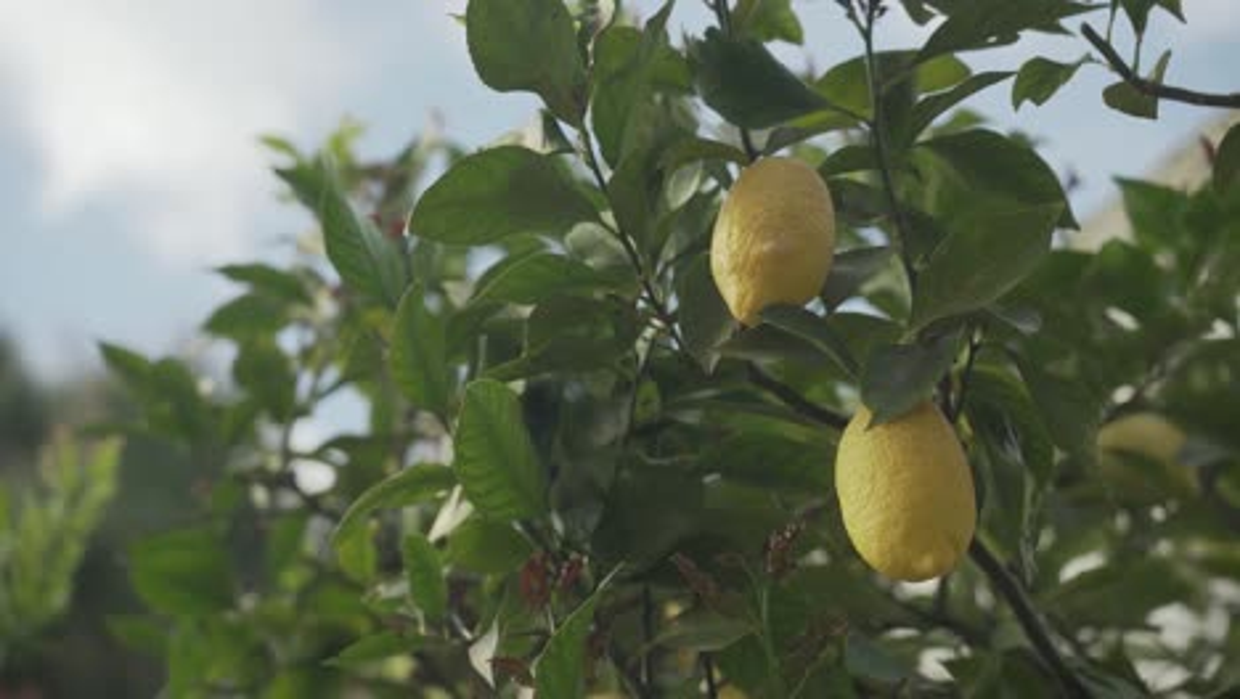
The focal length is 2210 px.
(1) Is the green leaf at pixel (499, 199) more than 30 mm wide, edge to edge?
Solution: Yes
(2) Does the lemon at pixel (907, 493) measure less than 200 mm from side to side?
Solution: Yes
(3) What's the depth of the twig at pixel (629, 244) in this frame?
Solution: About 1109 mm
